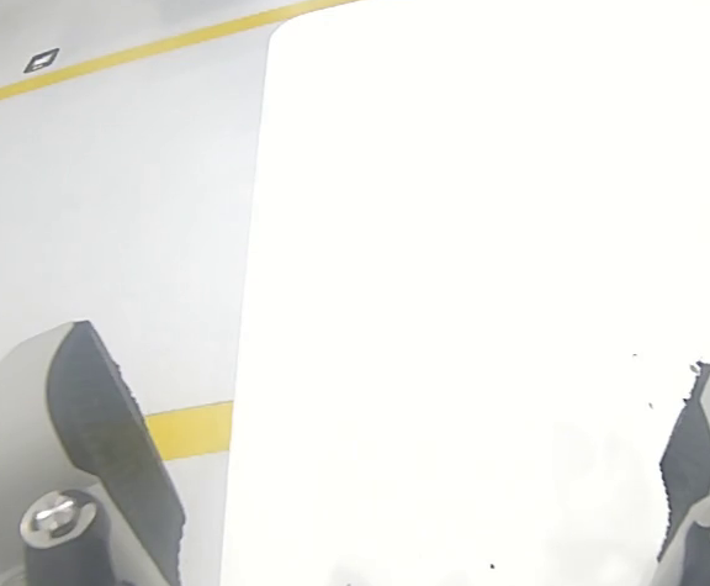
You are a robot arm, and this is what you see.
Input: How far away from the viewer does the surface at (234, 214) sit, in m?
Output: around 1.490 m
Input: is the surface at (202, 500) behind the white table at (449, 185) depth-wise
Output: yes
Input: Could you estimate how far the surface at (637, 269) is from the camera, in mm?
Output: around 261 mm
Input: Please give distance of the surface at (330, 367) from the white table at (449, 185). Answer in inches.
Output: around 4.8 in
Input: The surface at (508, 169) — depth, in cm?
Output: around 32.1 cm
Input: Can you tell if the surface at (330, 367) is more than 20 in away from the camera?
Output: no
